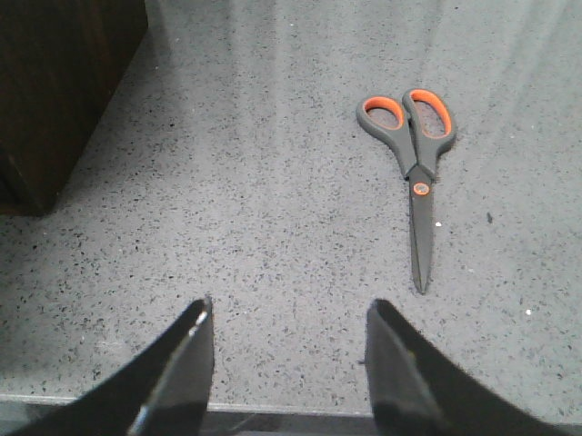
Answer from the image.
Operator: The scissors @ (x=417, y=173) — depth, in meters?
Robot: 0.326
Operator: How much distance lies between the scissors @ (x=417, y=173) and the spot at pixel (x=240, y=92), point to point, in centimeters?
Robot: 17.2
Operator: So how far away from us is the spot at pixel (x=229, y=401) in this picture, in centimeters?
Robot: 22.7
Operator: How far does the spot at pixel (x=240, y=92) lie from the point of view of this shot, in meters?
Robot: 0.394
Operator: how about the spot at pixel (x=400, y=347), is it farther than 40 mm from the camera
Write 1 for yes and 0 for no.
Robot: 1
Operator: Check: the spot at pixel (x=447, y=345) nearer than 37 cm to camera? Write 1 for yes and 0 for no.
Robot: 1
